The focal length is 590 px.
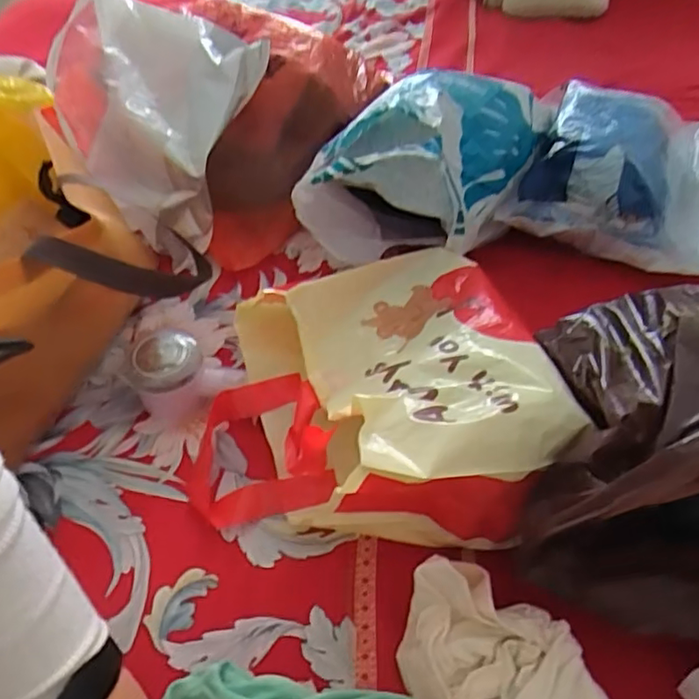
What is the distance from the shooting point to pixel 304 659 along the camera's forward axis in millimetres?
478

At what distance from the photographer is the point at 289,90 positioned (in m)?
0.807

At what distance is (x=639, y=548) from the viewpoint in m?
0.473

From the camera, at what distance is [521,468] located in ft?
1.458

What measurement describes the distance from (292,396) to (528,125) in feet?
1.420

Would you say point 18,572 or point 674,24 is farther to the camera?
point 674,24

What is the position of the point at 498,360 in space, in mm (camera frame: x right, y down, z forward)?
(129, 10, 515)

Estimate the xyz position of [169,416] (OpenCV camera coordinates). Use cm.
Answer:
(-19.8, 7.4, 65.3)

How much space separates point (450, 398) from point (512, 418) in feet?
0.172

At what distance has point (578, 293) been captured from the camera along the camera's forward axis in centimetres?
69.9

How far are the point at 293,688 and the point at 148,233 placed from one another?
0.622m

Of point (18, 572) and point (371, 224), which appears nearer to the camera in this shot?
point (18, 572)

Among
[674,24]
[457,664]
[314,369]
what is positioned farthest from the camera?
[674,24]

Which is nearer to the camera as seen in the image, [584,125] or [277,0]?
[584,125]

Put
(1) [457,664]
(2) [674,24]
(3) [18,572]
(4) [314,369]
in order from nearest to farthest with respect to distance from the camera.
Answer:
(3) [18,572]
(1) [457,664]
(4) [314,369]
(2) [674,24]

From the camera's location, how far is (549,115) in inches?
30.03

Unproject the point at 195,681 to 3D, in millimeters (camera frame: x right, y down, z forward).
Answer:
(-107, 230, 412)

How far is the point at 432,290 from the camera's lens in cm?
65.4

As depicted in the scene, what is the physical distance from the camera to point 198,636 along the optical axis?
49.7 cm

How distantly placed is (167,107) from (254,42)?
174mm

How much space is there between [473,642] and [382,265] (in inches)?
14.85

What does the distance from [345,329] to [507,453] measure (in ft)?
0.765

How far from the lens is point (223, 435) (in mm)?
619
